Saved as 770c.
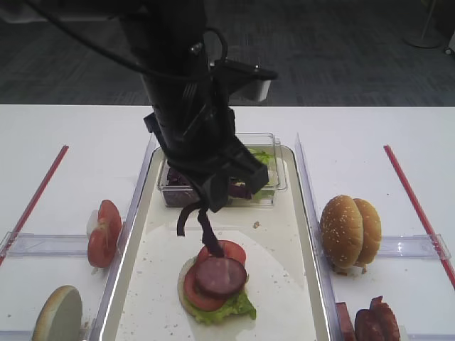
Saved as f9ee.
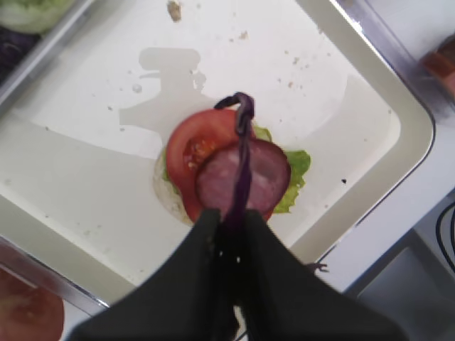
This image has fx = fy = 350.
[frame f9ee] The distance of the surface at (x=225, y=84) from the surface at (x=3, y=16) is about 13.3 cm.
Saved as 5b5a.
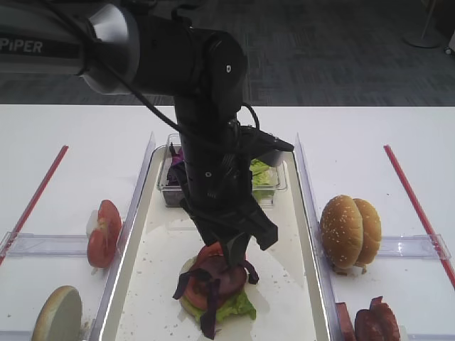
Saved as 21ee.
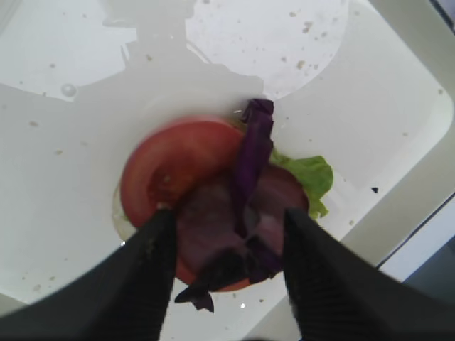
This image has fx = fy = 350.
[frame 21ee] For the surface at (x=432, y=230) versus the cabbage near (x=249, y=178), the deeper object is the surface at (x=432, y=230).
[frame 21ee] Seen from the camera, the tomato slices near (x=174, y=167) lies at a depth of 14.3 cm.
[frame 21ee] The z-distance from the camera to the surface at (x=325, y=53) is 16.6 cm.
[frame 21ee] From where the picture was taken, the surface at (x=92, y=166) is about 16.8 cm away.
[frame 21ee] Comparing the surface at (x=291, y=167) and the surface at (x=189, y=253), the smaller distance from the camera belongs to the surface at (x=189, y=253).
